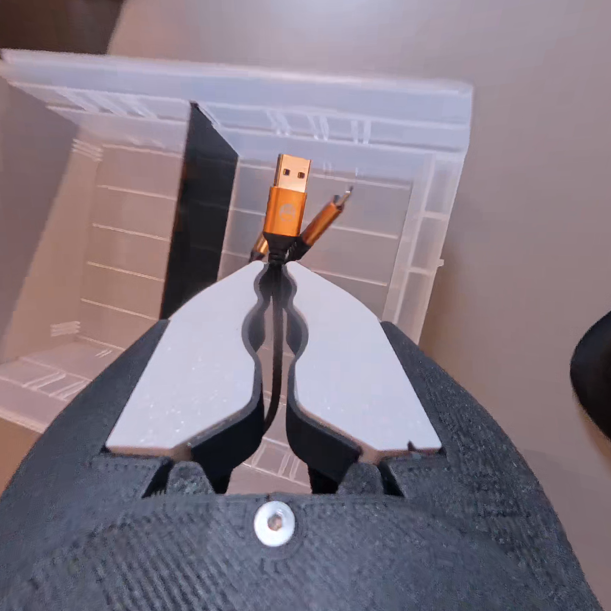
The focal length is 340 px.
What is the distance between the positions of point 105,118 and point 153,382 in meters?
0.243

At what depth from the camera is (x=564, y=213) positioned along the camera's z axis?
23.2 centimetres

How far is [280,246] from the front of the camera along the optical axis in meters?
0.135

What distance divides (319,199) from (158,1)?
0.209m

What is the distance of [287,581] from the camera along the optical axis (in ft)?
0.151

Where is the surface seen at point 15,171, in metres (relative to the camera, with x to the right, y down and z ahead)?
(-0.217, -0.100, 0.231)

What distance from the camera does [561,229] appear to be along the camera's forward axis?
23.3 centimetres

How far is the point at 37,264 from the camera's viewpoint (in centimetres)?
26.1

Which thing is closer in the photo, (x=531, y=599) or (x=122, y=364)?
(x=531, y=599)

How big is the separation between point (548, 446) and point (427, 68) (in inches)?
10.54

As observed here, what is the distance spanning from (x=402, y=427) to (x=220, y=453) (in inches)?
1.45

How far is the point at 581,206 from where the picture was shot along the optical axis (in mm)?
230

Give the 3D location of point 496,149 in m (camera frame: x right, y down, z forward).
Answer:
(0.124, -0.104, 0.233)

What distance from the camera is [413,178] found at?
0.768 ft

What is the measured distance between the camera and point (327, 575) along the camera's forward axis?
4.7 centimetres

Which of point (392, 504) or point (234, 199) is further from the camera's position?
point (234, 199)

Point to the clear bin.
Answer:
[438, 129]

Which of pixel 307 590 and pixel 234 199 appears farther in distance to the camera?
pixel 234 199
